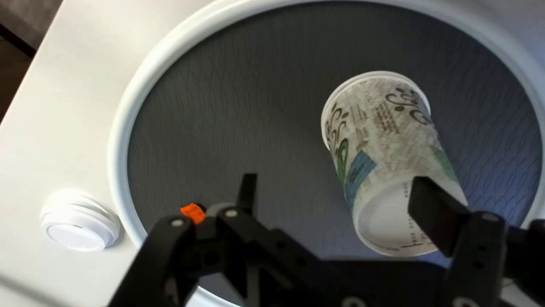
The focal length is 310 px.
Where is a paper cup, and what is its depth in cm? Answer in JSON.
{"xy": [393, 141], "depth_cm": 18.6}
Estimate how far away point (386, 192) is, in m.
0.166
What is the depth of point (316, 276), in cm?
7.8
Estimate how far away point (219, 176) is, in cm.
32.7
